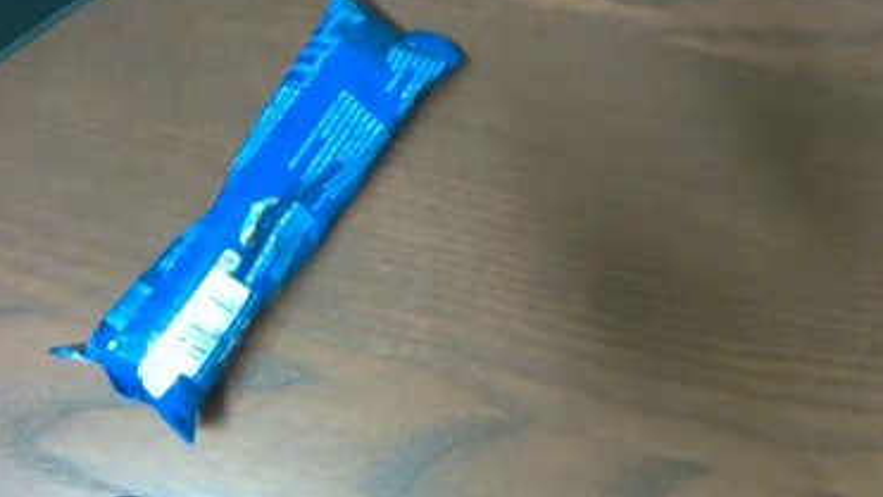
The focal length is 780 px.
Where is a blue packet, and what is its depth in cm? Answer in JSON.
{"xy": [362, 74], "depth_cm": 28.5}
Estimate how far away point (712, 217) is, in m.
0.332
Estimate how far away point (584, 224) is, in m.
0.326
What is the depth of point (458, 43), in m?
0.340
